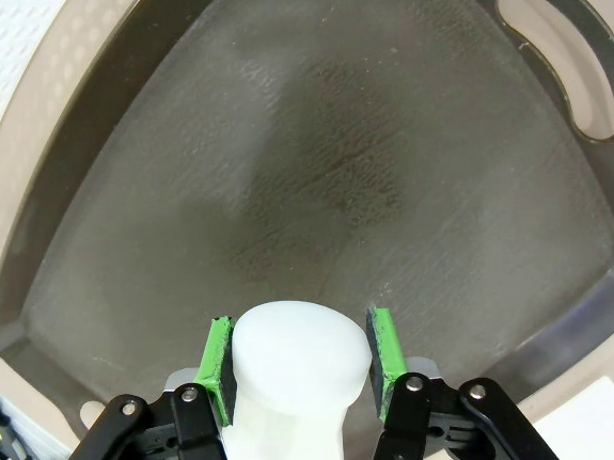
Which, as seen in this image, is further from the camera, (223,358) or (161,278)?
(161,278)

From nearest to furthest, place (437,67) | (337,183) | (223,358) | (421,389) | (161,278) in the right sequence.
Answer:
(421,389) < (223,358) < (437,67) < (337,183) < (161,278)

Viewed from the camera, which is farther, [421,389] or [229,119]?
[229,119]

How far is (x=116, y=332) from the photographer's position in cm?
22.9

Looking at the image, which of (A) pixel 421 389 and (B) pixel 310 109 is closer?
(A) pixel 421 389

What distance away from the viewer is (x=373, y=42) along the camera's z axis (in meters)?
0.150

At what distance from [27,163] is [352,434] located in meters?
0.280

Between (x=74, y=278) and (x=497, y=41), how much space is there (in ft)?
0.871

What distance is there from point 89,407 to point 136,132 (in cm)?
22.6

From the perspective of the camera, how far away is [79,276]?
213 millimetres

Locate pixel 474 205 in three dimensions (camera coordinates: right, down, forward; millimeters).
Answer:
(81, -12, 177)

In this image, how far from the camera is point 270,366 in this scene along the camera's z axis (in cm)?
12.4

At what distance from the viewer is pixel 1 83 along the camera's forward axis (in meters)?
0.149

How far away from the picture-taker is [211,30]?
0.500 feet

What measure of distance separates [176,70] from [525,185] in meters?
0.174

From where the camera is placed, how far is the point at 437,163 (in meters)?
0.170

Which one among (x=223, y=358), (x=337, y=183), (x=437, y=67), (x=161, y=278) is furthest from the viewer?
(x=161, y=278)

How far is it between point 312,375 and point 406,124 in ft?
0.366

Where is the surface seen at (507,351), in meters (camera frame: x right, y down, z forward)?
(0.126, 0.074, 0.212)

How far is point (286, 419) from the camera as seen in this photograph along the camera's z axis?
11.3 cm

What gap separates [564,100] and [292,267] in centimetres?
16.1

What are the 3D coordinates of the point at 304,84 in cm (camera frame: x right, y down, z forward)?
(-0.1, -6.3, 16.1)

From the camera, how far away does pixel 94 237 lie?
0.200 m
